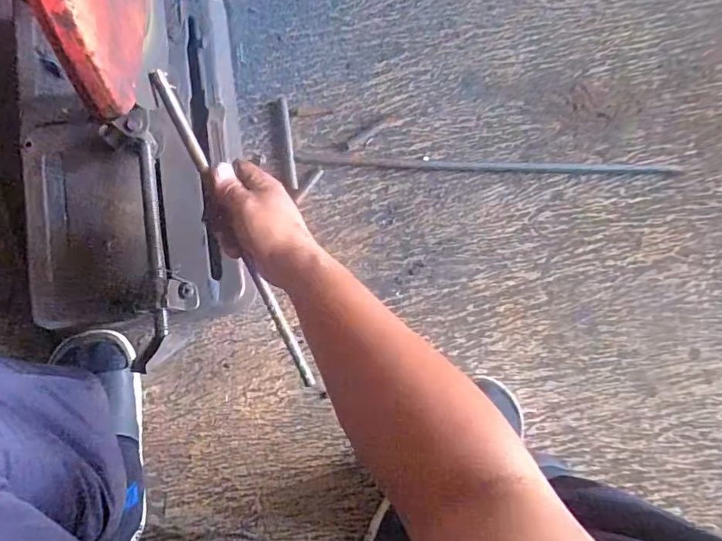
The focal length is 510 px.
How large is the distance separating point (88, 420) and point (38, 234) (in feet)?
0.766

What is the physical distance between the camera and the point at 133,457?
54.8 cm

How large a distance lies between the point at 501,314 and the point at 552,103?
290 mm

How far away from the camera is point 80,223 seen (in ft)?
1.874

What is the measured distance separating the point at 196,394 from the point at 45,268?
0.774 feet

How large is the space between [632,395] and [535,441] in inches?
5.27

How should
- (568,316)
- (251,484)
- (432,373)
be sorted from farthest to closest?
1. (568,316)
2. (251,484)
3. (432,373)

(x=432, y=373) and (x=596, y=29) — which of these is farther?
(x=596, y=29)

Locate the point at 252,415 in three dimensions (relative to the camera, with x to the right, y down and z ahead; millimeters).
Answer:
(-138, 183, 628)

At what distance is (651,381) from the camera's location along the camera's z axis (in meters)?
0.676

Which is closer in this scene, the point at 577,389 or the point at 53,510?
the point at 53,510

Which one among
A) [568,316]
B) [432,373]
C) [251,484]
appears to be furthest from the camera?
[568,316]

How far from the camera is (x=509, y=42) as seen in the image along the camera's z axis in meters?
0.723

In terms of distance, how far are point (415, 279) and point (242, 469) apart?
32.5cm

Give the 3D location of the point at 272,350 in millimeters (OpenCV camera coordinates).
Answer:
(-115, 103, 639)

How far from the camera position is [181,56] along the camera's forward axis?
59.9 centimetres

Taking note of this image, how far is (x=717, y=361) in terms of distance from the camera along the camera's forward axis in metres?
0.689

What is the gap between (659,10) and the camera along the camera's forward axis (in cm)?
74.7

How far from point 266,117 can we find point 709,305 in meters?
0.619

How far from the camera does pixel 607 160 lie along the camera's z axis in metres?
0.713

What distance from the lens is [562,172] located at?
0.702 meters

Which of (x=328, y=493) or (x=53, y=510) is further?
(x=328, y=493)

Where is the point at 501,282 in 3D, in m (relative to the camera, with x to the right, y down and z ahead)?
(0.175, 0.016, 0.678)
